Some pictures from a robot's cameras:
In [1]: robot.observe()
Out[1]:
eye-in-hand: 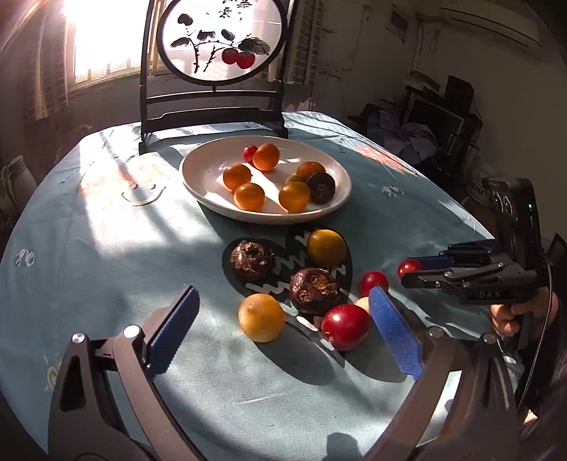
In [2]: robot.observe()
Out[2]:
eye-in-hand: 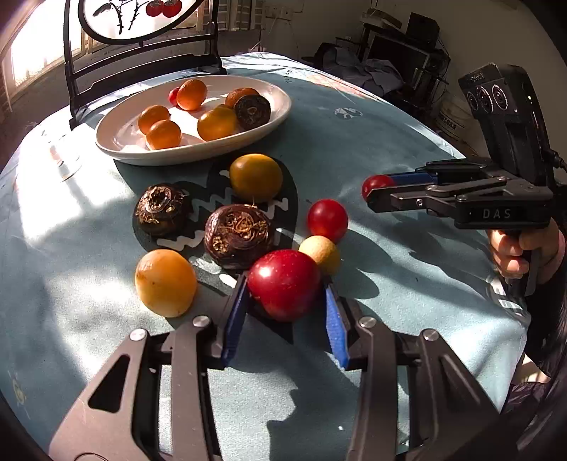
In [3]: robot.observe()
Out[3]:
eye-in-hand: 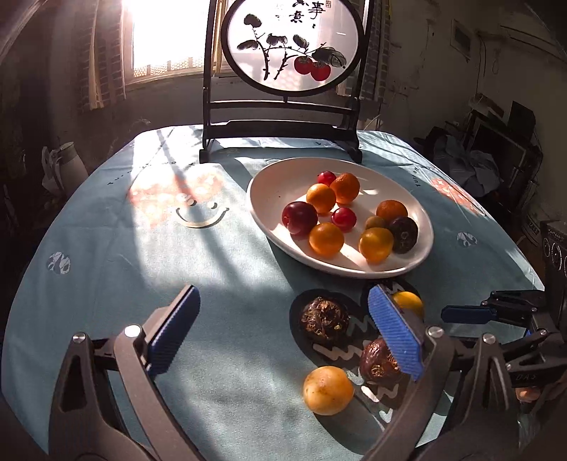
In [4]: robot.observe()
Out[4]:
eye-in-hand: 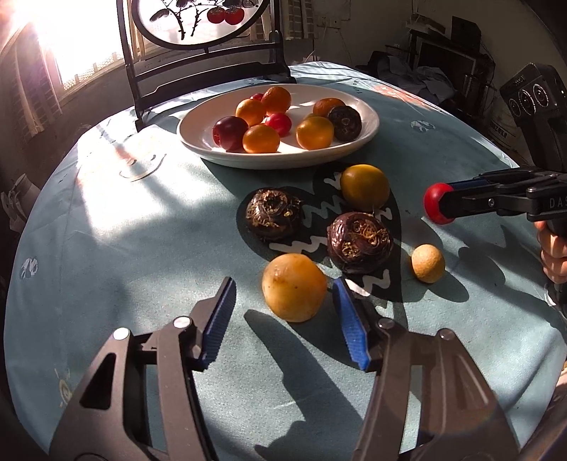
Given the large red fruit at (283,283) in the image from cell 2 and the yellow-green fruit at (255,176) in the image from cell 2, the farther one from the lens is the yellow-green fruit.
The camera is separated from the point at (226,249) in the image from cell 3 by 23.5 centimetres.
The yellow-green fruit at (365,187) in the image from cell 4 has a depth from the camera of 15.7 centimetres.
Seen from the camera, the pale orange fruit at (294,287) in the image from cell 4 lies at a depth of 10.3 centimetres.
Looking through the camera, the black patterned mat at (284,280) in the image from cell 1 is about 21.1 centimetres away.
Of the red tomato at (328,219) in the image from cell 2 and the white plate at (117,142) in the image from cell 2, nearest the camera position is the red tomato.
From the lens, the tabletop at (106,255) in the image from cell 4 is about 14.6 centimetres away.
